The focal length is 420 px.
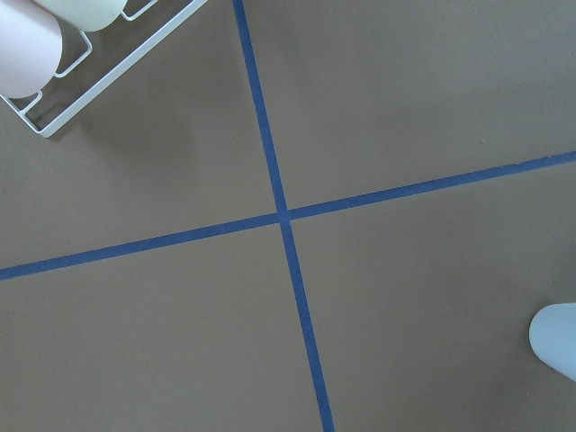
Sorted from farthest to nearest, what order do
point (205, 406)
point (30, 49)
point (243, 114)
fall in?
point (243, 114) > point (205, 406) > point (30, 49)

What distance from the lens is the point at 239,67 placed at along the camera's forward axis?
1.345ft

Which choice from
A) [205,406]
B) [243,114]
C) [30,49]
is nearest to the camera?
[30,49]

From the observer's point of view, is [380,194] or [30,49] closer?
[30,49]

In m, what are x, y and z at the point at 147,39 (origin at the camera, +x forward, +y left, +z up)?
(0.407, 0.137, 0.175)

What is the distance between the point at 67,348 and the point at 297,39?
0.364 m

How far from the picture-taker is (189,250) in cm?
39.0

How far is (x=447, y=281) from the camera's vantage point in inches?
15.54

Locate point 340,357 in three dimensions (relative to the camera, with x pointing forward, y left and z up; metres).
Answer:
(0.384, -0.048, -0.128)

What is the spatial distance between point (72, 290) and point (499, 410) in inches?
16.03

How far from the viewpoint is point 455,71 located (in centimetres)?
41.7

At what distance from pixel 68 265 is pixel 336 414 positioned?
0.279 m

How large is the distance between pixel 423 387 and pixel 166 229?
10.99 inches

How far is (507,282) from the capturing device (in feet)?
1.301

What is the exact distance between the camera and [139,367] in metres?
0.378

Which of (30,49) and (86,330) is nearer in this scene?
(30,49)

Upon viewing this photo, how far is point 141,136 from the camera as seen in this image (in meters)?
0.400

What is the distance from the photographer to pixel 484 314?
0.393m

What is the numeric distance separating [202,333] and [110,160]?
0.605ft

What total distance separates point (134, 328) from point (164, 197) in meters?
0.122

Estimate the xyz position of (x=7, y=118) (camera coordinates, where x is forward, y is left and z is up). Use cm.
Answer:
(39.8, 26.8, 9.6)

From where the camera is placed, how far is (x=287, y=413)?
37.8 cm
